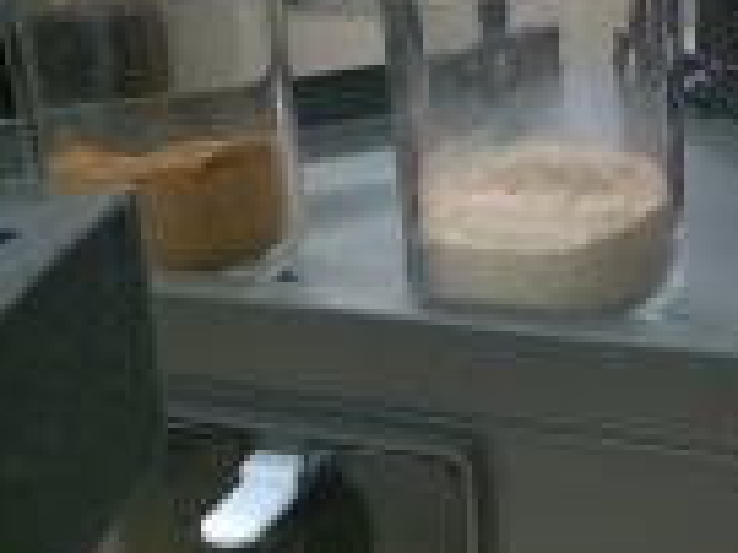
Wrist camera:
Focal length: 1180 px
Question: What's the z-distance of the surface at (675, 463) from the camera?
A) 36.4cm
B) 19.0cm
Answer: B

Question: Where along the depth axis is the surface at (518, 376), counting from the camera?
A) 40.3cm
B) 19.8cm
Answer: B

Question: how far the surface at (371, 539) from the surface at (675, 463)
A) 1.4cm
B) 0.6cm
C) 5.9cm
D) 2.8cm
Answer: C

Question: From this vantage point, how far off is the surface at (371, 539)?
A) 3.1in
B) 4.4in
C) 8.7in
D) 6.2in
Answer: C

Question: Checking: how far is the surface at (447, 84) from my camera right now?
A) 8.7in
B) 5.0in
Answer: A

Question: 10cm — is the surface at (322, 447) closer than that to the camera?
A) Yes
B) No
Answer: B

